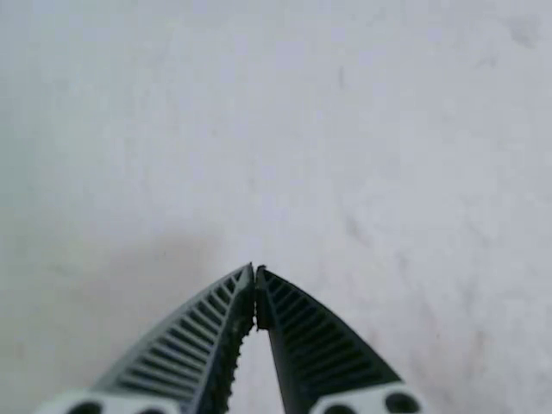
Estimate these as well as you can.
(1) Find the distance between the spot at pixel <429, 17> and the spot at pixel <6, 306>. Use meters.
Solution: About 0.218 m
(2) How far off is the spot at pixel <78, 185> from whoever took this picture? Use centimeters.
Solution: About 15.3 cm
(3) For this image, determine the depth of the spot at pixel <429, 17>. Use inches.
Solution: About 7.4 in
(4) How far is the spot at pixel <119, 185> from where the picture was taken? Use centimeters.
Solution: About 15.5 cm
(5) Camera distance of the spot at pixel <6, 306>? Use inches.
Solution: About 5.6 in
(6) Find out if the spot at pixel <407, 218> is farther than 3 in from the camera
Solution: Yes
